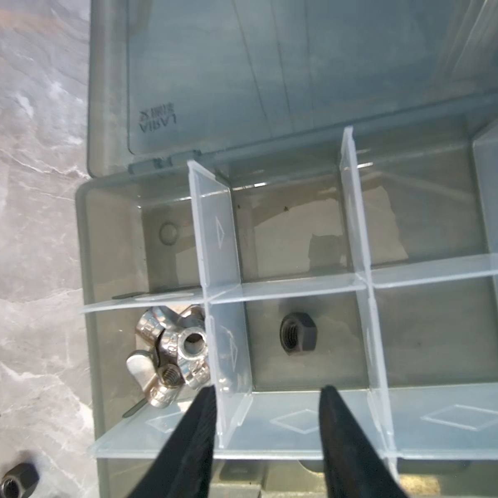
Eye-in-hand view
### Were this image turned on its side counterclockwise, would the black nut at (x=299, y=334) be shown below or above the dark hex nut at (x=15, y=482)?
Above.

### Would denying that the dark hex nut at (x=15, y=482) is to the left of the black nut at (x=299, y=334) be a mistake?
Yes.

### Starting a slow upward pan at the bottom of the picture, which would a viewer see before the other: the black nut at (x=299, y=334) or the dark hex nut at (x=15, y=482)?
The dark hex nut.

